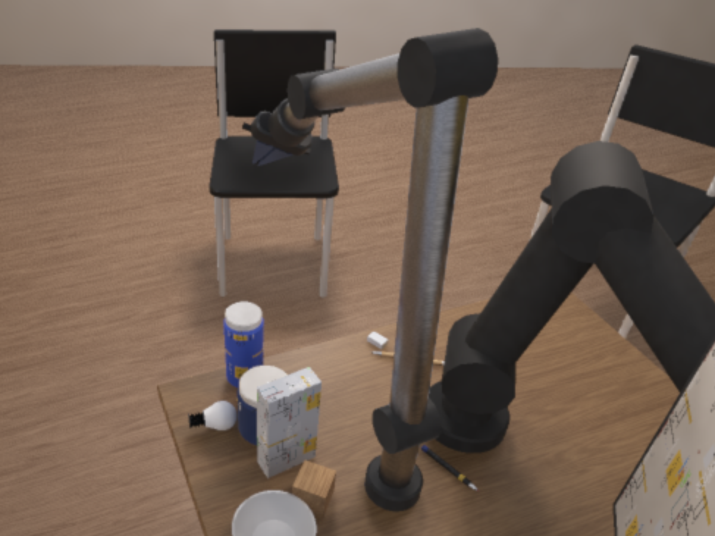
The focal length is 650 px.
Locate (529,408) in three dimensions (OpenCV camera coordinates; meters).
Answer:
(0.293, 0.245, 1.174)

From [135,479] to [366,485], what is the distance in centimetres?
103.0

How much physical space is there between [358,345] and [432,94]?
698 millimetres

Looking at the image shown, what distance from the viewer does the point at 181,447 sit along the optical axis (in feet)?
3.361

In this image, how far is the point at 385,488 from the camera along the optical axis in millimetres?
968

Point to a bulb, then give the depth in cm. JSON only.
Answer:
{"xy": [215, 416], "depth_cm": 103.3}

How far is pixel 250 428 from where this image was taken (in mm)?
1017

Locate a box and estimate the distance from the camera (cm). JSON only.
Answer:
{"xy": [288, 420], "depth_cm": 94.2}

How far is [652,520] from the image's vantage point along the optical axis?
72.5 cm

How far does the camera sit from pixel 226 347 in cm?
109.1

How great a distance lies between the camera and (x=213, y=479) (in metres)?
0.983

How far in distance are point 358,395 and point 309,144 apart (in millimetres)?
443

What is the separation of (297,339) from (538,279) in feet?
4.813

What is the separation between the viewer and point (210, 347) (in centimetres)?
220.5

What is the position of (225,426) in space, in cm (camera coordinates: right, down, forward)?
(-21.5, 25.9, 103.8)

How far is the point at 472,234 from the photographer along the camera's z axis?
291.1cm

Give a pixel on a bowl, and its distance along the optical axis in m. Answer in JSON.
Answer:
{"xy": [273, 529], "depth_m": 0.925}
